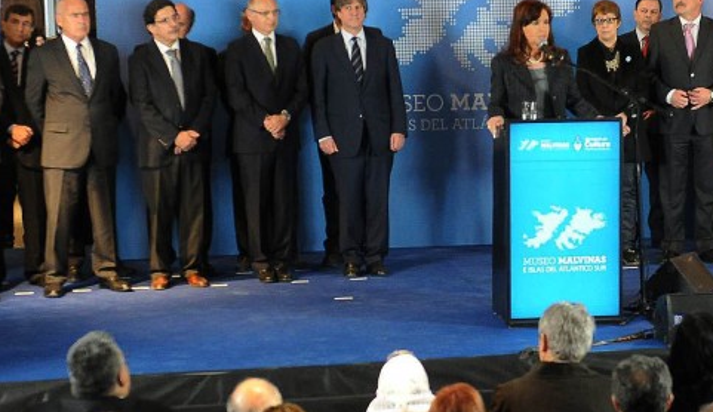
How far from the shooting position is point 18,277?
30.7ft

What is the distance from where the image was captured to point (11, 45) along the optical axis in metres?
9.20

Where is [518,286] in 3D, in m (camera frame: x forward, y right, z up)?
(7.35, 0.76, -0.38)

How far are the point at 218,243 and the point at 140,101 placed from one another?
4.65 ft

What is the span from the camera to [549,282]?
7.35m

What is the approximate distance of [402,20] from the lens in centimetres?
1007

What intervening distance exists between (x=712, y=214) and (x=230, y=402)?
527 cm

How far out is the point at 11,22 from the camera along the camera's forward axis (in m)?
9.10

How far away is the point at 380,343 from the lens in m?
7.10

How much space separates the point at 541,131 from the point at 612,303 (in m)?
0.89

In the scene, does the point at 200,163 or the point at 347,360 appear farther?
the point at 200,163

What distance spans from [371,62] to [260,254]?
1.27m

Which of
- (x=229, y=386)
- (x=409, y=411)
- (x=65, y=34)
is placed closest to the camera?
(x=409, y=411)

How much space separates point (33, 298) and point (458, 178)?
9.78ft

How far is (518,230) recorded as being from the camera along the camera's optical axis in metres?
7.30

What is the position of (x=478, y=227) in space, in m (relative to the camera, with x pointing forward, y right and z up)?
(10.23, 0.79, -0.14)

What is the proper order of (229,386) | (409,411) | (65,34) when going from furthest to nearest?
(65,34) → (229,386) → (409,411)

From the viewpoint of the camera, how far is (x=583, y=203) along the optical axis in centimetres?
730

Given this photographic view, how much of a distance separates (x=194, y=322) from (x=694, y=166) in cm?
330

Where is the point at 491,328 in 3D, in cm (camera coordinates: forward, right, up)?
(742, 64, -58)

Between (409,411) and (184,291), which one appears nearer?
(409,411)

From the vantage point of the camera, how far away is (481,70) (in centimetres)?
1015

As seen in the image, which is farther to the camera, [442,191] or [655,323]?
[442,191]
